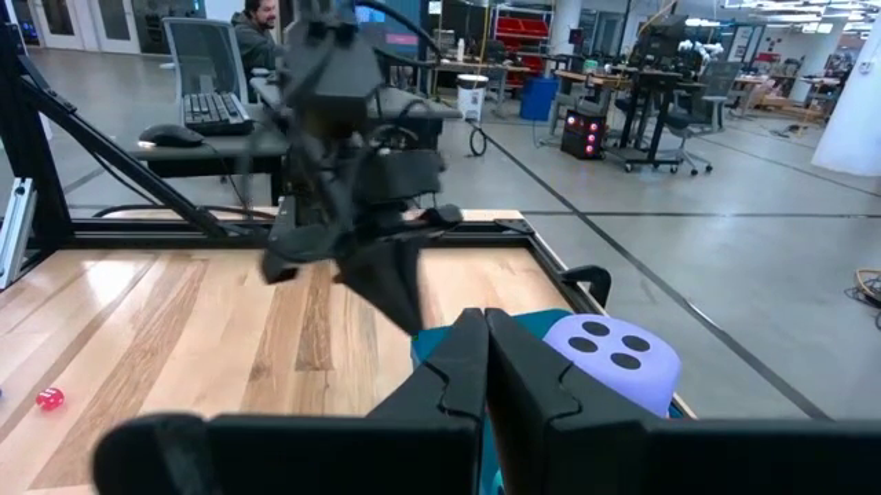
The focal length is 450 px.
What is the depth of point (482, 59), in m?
4.919
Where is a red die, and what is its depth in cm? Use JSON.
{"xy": [50, 398], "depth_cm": 39.2}
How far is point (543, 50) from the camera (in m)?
5.230
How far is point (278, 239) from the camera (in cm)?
29.8
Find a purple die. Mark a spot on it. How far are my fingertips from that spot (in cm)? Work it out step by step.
Where the fingertips would meet: pixel (485, 325), depth ≈ 10.9 cm
Purple die: pixel (616, 351), depth ≈ 27.4 cm
Forward = object depth - fingertip depth = 27.4 - 10.9 = 16.5 cm
Right of the fingertips ≈ 9.7 cm
Down from the fingertips ≈ 4.5 cm
Straight-line distance = √(forward² + right² + down²) = √(16.5² + 9.7² + 4.5²) = 19.7 cm
